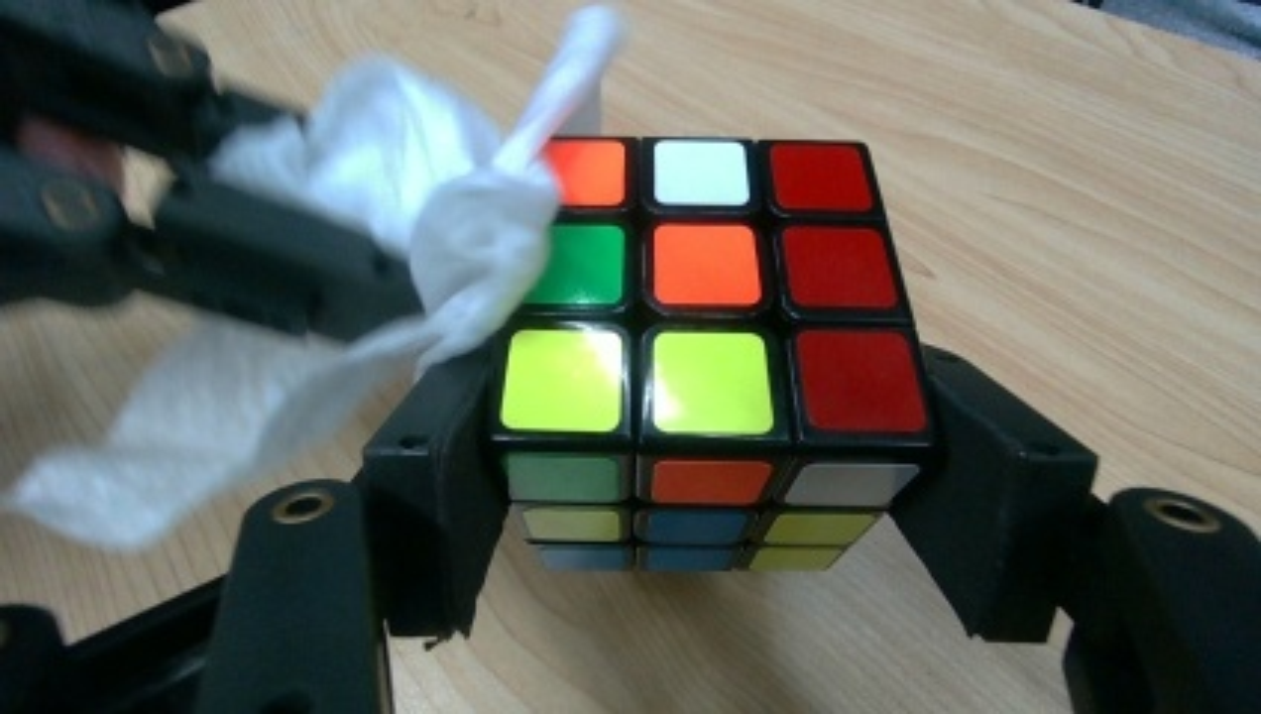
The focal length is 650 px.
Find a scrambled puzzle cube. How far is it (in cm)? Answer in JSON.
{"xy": [712, 409], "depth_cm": 7.0}
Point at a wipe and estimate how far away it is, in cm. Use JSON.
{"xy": [397, 162], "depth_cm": 9.1}
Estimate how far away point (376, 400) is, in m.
0.195
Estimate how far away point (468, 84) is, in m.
0.297
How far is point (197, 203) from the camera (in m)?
0.083
